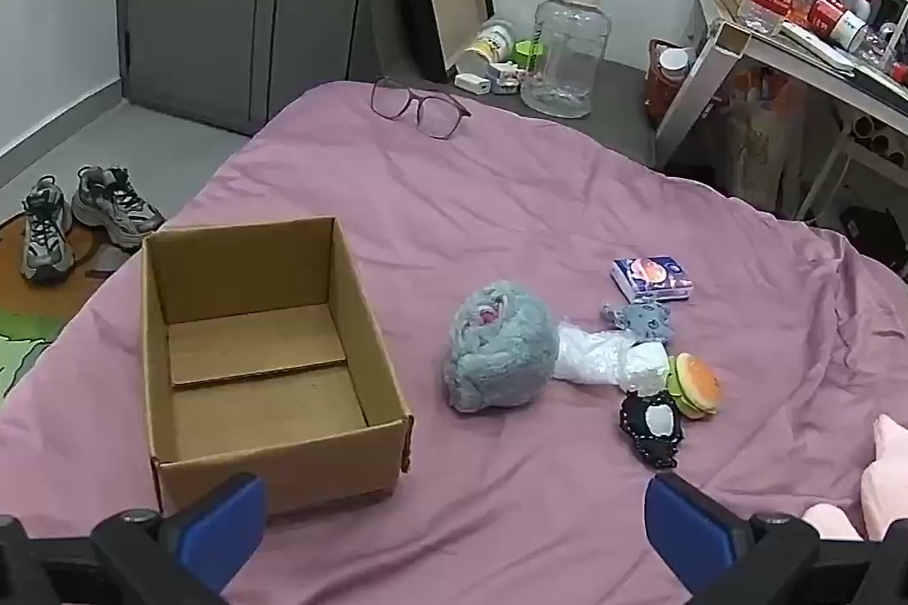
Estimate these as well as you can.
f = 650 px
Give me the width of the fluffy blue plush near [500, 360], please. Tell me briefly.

The fluffy blue plush near [500, 360] measures 82 millimetres across.

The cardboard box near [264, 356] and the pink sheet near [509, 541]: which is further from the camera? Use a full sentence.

For the cardboard box near [264, 356] versus the pink sheet near [509, 541], the deeper object is the cardboard box.

